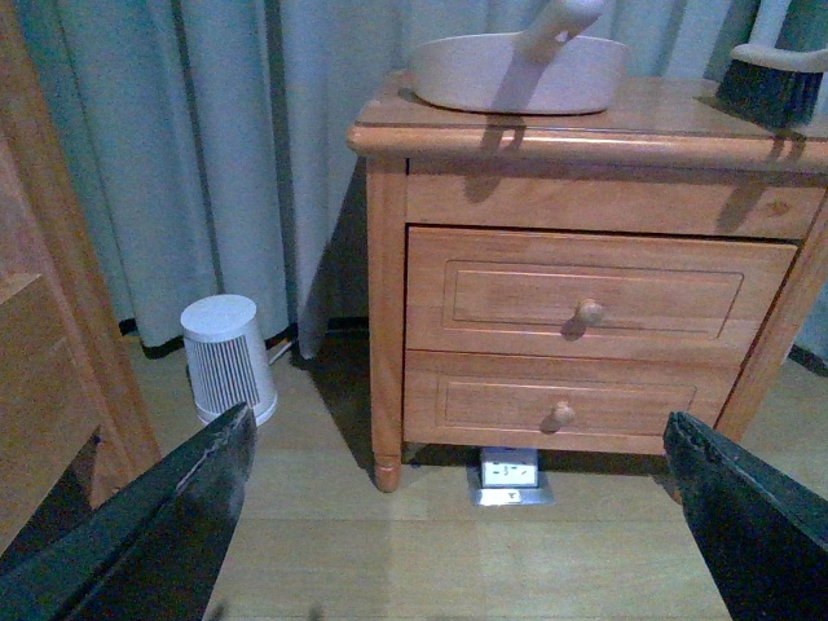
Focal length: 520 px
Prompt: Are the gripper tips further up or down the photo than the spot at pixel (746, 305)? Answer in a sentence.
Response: The gripper tips are further down in the photo.

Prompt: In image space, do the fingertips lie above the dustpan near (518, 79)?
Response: No.

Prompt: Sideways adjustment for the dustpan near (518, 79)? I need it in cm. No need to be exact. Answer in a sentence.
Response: The left/right displacement of the dustpan near (518, 79) relative to the tool tip is 8 centimeters right.

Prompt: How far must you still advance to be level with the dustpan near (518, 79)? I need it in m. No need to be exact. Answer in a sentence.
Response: Along the gripper's pointing direction, the dustpan near (518, 79) lies ahead of the fingertips by 0.41 meters.

